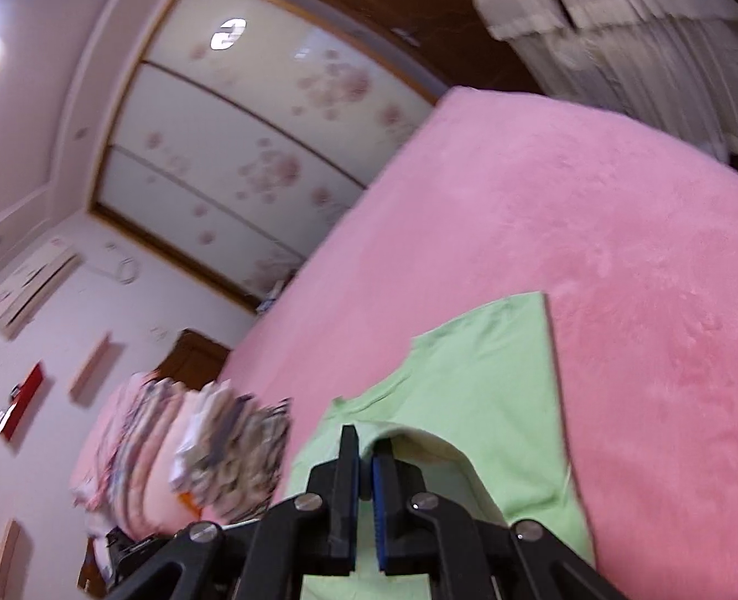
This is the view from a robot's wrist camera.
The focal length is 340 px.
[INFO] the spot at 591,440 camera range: 17.9 centimetres
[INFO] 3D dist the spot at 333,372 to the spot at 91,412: 176.3 centimetres
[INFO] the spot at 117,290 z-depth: 195.9 centimetres
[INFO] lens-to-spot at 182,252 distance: 249.2 centimetres
